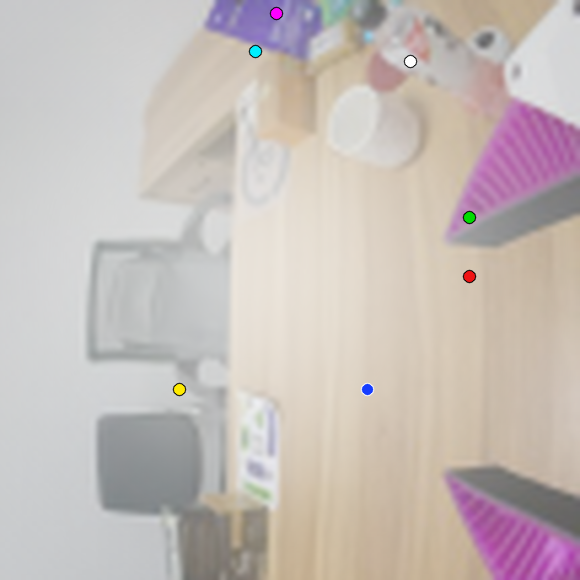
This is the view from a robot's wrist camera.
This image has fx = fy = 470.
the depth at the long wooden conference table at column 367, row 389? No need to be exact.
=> 60 cm
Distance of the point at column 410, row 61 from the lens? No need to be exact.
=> 38 cm
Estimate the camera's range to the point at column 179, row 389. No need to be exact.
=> 191 cm
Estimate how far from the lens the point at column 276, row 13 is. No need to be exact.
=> 74 cm
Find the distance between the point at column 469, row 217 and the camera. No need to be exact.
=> 14 cm
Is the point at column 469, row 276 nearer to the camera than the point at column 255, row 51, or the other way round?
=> The point at column 469, row 276
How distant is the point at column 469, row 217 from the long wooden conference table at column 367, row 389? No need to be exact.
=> 48 cm
